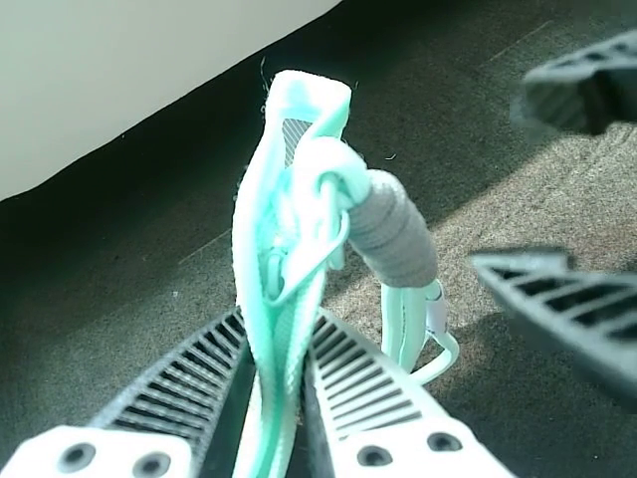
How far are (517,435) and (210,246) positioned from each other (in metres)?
0.209

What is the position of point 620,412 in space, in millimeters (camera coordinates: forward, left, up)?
(234, -163, -93)

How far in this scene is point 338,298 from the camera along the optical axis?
10.84 inches

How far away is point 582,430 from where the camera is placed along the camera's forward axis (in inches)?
9.22

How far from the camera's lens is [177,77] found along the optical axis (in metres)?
0.362

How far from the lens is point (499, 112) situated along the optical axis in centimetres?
30.3

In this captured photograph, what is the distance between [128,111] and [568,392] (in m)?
0.358

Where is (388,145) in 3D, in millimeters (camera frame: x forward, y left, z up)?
(306, -55, 59)

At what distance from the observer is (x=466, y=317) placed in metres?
0.262

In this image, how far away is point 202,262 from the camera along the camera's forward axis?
0.971 ft

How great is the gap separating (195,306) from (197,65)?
0.637 ft

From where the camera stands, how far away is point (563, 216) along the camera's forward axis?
273mm

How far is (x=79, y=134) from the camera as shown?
367 millimetres

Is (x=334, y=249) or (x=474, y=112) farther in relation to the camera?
(x=474, y=112)

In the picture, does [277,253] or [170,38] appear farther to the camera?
[170,38]

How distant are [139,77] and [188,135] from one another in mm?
77

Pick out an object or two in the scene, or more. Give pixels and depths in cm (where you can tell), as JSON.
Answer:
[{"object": "pouch", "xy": [289, 199], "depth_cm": 11.2}, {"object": "cord", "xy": [392, 231]}]

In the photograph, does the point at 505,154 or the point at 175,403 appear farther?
the point at 505,154
